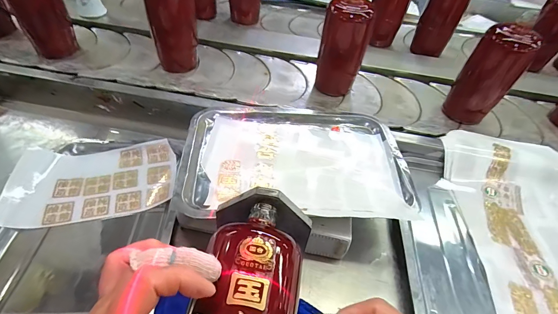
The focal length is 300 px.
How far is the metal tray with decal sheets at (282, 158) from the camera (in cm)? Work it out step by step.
Edges: (178, 170), (410, 171)
Real size ≈ 32.5 cm
Size in pixels = sqrt((410 - 178)^2 + (171 - 170)^2) = 232 px
Depth = focal length * real size / size in pixels = 300 * 32.5 / 232 = 42.0 cm
